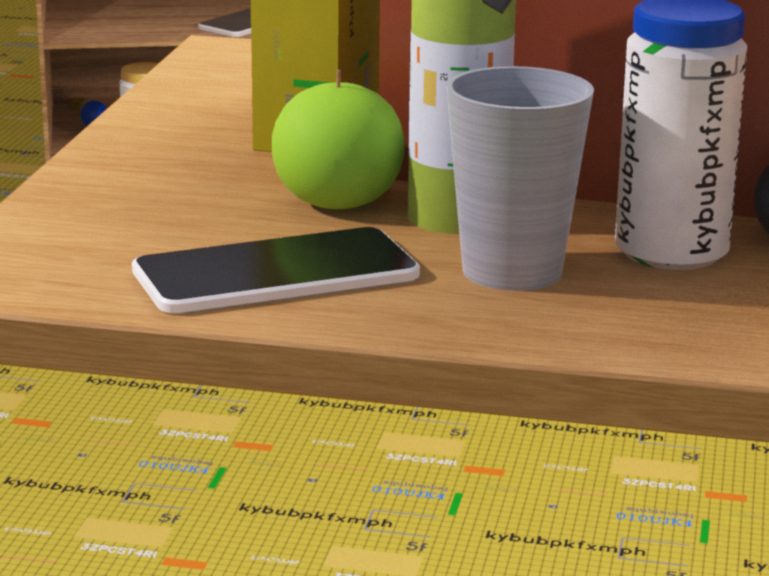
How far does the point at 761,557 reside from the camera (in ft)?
6.913

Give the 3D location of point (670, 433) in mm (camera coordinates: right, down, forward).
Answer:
(351, 179, 2379)

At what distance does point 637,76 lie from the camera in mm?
1063

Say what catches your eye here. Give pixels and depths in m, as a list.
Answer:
- jar (680, 133): 1.059 m
- phone (272, 270): 1.066 m

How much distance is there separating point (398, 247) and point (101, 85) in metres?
1.953

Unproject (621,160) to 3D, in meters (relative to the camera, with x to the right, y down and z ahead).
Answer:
(0.134, -0.072, 1.096)

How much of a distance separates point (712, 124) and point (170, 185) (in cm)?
35.1

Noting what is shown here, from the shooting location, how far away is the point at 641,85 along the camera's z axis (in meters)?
1.062

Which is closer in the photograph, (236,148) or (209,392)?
(236,148)

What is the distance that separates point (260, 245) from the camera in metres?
1.100

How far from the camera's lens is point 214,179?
1.228 m

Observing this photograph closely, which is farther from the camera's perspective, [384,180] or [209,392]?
[209,392]

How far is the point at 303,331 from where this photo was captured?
1011 millimetres

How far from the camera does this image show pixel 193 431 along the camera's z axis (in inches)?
93.22

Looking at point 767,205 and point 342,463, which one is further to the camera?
point 342,463

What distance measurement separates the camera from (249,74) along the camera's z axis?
1.445 m

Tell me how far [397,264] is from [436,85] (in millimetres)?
112

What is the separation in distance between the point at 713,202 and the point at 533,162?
0.117 metres
